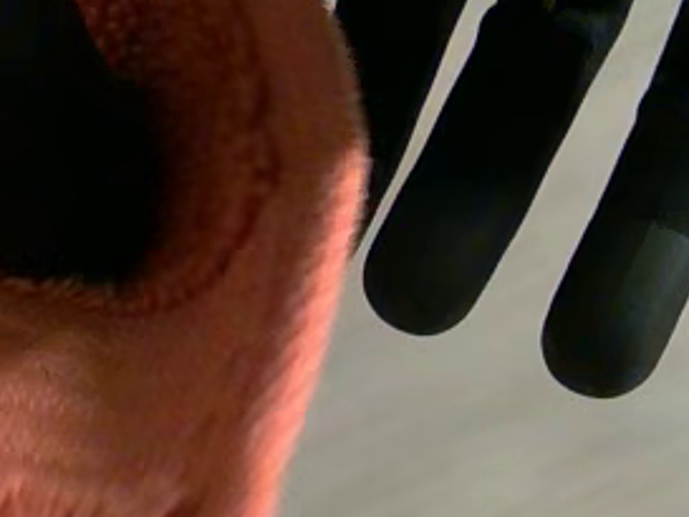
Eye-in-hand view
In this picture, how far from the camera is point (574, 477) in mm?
517mm
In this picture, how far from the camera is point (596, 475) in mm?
520mm
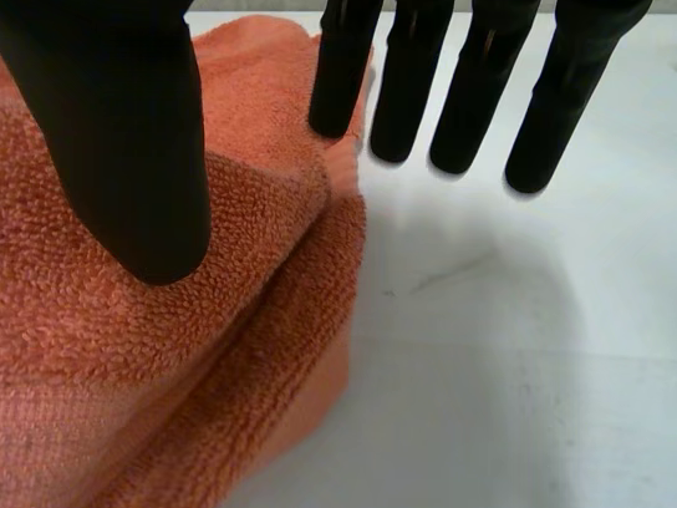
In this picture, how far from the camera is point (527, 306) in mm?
171mm
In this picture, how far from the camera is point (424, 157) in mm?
258mm
